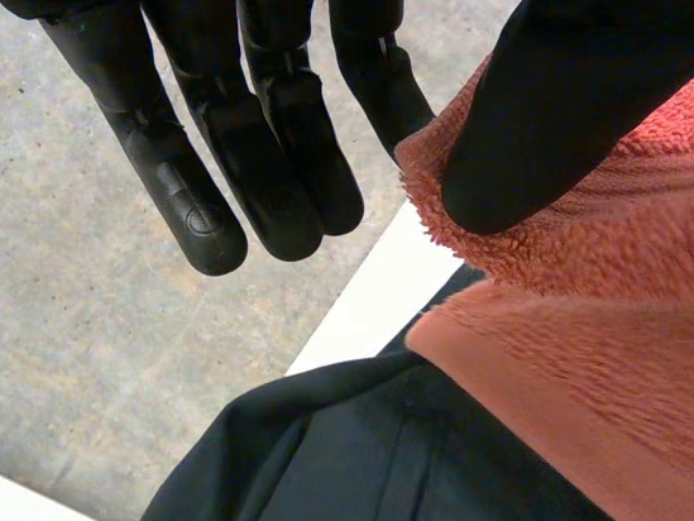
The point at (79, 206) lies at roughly 48.9 centimeters from the camera.
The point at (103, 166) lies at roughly 49.2 centimeters from the camera.
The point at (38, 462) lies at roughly 50.0 centimeters from the camera.
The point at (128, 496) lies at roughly 52.4 centimeters from the camera.
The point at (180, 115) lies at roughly 50.7 centimeters from the camera.
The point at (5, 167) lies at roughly 47.1 centimeters from the camera.
